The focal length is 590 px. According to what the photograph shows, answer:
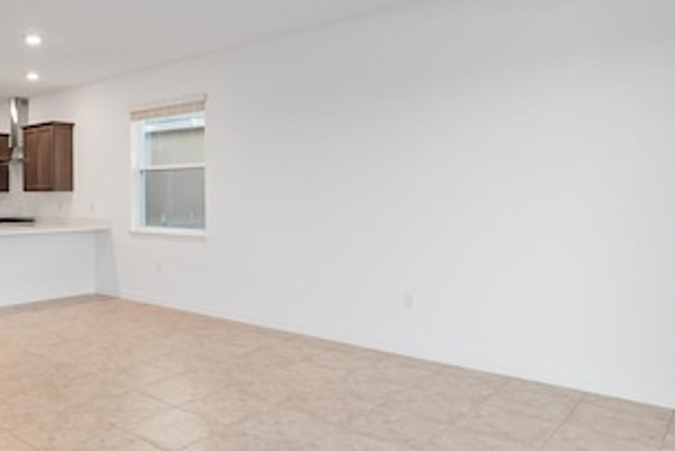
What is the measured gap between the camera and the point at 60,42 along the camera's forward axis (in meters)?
5.19

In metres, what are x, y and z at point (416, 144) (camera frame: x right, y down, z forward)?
(0.56, -0.64, 4.82)

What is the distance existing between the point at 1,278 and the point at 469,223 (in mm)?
4935

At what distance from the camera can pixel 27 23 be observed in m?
4.55

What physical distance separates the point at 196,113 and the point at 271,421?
12.6 feet

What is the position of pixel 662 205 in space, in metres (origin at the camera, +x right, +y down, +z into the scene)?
(1.84, -0.13, 3.99)

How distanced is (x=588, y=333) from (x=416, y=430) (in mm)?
1494

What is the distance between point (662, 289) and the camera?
401 cm

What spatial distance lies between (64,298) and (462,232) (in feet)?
15.4

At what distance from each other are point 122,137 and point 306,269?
3.03 metres

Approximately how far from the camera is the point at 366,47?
502 centimetres

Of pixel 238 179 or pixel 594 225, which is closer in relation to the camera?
pixel 594 225

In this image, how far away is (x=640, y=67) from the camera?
402 cm

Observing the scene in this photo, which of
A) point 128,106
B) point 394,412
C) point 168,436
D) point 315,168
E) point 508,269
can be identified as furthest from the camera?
point 128,106

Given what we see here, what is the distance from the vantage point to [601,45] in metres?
4.13

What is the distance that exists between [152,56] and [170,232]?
1.91 metres

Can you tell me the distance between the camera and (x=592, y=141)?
419 cm

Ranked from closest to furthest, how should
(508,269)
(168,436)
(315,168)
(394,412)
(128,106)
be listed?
1. (168,436)
2. (394,412)
3. (508,269)
4. (315,168)
5. (128,106)

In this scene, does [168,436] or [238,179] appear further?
[238,179]

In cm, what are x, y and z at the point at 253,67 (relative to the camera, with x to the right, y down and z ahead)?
(-85, -154, 567)

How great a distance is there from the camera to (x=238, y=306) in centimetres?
585

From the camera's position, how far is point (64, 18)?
14.7ft

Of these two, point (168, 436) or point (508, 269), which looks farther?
point (508, 269)
